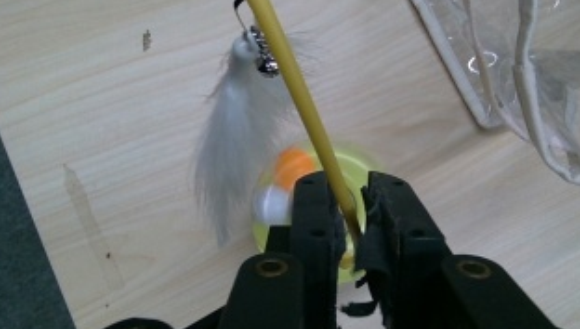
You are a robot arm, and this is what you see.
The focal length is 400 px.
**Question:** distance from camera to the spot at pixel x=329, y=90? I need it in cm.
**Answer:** 30.5

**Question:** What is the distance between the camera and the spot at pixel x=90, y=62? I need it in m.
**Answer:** 0.296

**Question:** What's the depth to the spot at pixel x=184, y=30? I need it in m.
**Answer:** 0.305

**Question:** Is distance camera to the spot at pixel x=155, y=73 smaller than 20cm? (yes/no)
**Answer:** No.

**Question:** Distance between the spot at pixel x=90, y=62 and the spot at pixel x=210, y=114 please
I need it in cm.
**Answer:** 9.2

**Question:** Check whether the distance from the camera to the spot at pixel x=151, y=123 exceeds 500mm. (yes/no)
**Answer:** No.

